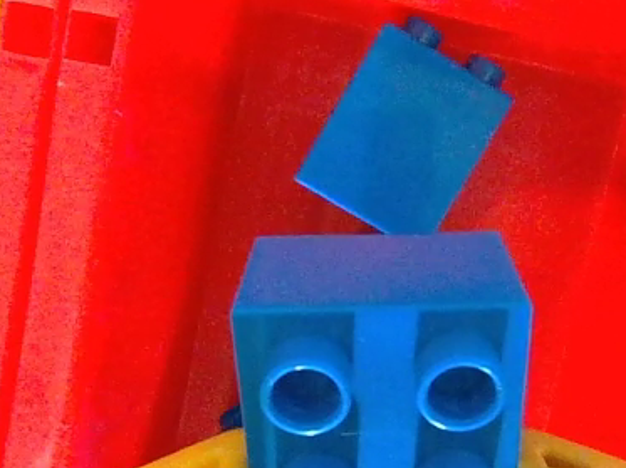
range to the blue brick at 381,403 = 7.2 cm
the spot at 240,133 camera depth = 17.0 cm
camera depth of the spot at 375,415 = 7.3 cm
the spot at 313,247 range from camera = 8.3 cm
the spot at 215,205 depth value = 16.7 cm
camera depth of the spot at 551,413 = 17.2 cm
